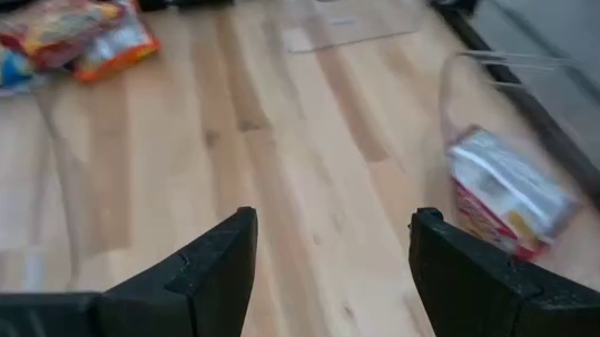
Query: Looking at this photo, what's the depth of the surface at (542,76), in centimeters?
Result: Looks like 46.9 cm.
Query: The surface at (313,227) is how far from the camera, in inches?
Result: The surface at (313,227) sits about 14.6 in away.
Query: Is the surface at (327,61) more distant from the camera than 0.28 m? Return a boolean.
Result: True
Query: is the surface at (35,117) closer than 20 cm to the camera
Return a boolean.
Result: False
